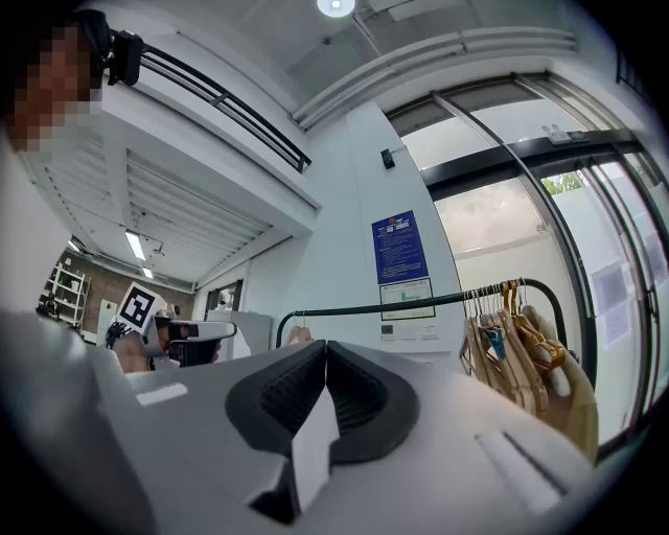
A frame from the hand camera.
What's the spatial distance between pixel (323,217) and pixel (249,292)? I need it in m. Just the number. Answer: 1.44
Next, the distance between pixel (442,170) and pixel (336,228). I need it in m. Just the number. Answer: 1.11
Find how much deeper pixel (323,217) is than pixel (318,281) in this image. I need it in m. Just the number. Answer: 0.22
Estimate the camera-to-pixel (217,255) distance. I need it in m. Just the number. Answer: 2.61
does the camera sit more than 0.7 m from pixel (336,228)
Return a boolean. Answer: true
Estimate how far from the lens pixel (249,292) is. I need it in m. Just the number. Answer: 2.01
